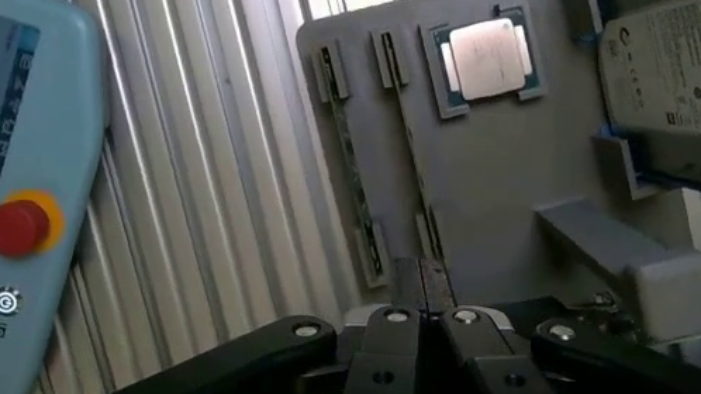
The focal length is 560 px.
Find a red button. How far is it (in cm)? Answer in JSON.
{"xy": [17, 225], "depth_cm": 29.3}
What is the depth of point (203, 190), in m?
0.348
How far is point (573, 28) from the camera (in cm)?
32.5
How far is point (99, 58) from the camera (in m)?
0.315
